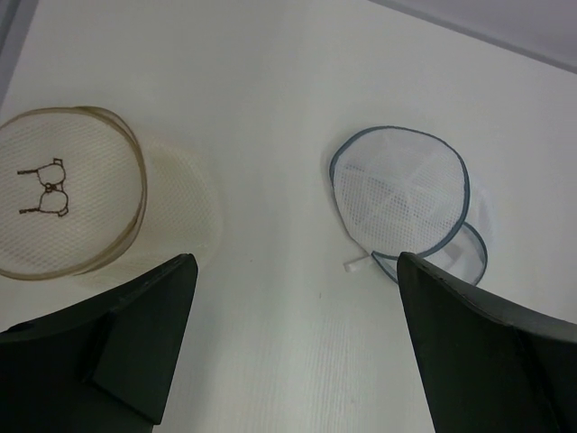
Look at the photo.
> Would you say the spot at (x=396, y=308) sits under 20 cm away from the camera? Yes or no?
no
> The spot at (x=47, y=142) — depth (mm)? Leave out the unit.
322
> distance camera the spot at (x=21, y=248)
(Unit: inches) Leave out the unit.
11.6
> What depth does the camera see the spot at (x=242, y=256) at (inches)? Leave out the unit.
14.8
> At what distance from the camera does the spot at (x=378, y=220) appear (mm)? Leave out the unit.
398
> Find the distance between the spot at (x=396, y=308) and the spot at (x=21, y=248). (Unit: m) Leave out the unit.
0.378
